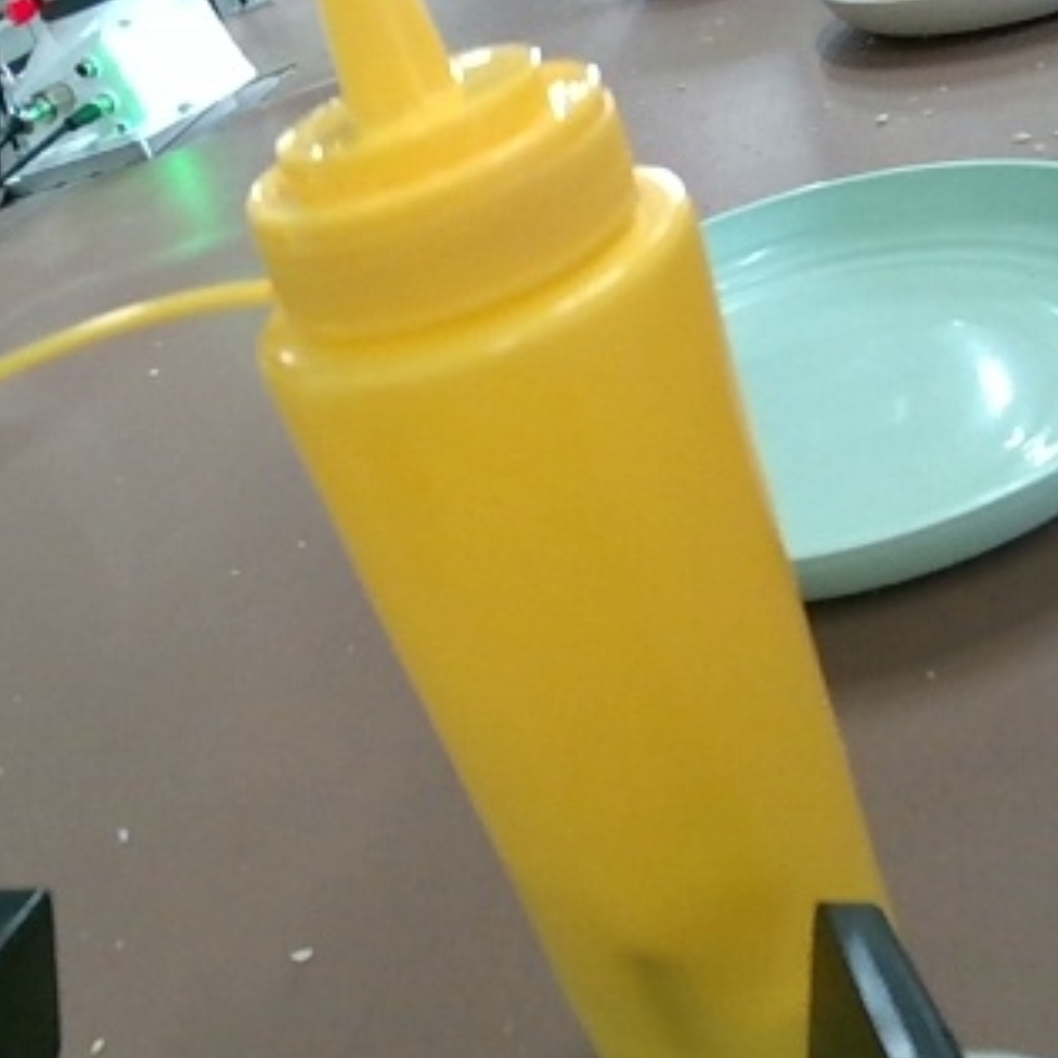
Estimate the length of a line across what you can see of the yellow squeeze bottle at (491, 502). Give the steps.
True size ≈ 4.3 cm
Edges: (347, 543), (745, 432)
Size in pixels = sqrt((745 - 347)^2 + (543 - 432)^2) = 413 px
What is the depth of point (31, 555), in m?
0.454
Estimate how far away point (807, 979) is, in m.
0.161
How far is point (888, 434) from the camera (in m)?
0.326
